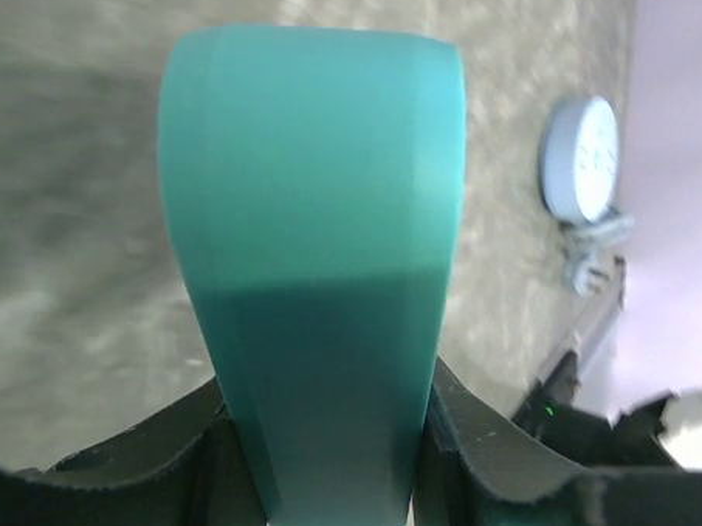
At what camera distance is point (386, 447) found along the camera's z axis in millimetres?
93

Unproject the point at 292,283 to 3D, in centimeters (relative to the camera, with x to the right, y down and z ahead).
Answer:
(-0.6, 0.2, 6.6)

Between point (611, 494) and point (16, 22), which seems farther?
point (16, 22)

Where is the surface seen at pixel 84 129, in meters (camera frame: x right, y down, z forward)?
(-0.082, -0.041, 0.190)

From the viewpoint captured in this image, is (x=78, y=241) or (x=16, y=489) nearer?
(x=16, y=489)

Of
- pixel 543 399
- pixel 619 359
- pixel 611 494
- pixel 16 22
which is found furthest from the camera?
pixel 619 359

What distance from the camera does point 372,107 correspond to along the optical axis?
2.34 inches

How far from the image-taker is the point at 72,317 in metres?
0.198

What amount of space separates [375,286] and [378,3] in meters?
0.256

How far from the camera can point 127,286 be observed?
0.212 meters

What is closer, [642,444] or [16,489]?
[16,489]

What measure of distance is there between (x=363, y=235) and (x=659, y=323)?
0.829 m

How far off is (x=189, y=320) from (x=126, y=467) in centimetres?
16.9

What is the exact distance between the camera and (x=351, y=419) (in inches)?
3.41

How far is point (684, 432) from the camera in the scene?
18.39 inches

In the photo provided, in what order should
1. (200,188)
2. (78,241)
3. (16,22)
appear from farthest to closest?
(78,241), (16,22), (200,188)

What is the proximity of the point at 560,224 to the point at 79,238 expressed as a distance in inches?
17.90

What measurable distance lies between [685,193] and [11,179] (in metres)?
0.702

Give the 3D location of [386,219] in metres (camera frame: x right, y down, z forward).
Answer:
(0.004, -0.004, 0.060)

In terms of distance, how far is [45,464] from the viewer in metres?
0.200

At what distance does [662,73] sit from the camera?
64.0cm

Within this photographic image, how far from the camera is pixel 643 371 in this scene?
823 mm

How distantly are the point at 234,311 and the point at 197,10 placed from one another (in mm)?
175
